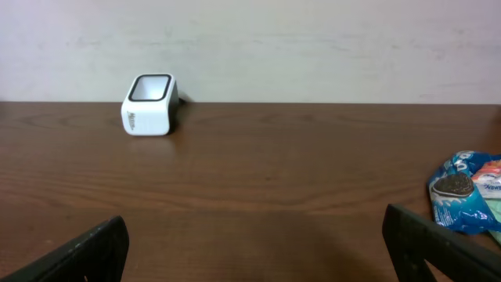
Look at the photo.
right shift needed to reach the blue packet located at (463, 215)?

Yes

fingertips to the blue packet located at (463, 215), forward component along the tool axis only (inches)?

Roughly 5.8 in

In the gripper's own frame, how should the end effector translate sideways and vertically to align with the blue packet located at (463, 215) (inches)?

9.3 in right; 4.7 in down

